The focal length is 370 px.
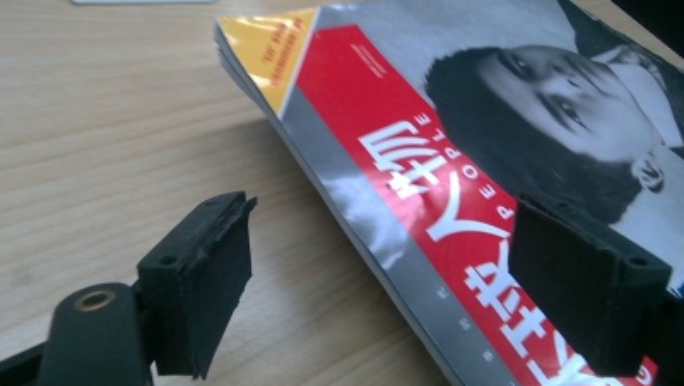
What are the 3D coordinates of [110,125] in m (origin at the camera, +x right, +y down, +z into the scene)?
(-0.110, -0.032, 0.174)

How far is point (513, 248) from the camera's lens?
95mm

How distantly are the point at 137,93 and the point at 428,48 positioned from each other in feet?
0.49

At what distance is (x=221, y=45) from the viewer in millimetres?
153

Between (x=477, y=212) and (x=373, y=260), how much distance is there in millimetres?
47

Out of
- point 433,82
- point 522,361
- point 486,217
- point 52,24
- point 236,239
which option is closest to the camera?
point 236,239

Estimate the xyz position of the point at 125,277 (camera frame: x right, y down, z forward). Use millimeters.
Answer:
(-83, 33, 142)

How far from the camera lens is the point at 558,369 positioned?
0.12 metres

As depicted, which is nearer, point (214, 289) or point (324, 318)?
point (214, 289)

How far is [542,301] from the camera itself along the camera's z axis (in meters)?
0.08

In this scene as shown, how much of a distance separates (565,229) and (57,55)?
233mm

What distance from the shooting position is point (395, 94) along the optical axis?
15.9 centimetres

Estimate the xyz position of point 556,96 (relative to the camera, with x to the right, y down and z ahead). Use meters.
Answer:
(0.112, -0.051, 0.194)

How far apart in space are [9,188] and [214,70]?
0.367ft

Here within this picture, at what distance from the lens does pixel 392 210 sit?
0.13m

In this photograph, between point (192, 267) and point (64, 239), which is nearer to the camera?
point (192, 267)

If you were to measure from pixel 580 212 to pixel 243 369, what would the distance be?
0.401ft

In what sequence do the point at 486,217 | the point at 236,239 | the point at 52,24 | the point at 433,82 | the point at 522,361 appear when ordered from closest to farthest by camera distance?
the point at 236,239
the point at 522,361
the point at 486,217
the point at 433,82
the point at 52,24

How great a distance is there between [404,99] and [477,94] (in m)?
0.04

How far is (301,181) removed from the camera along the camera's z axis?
189mm

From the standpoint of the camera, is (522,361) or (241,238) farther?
(522,361)

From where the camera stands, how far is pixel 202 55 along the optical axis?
0.707ft

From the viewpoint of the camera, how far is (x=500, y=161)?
15.6 centimetres
